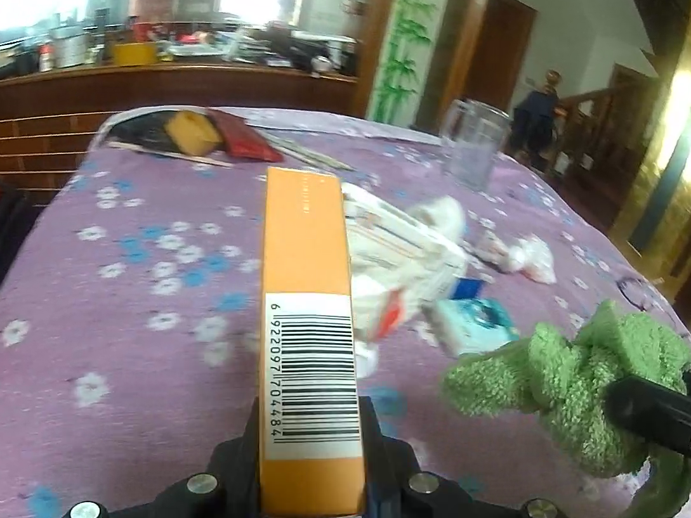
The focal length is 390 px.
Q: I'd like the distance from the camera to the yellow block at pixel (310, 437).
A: Around 8.6 centimeters.
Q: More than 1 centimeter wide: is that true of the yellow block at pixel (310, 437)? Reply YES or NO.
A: YES.
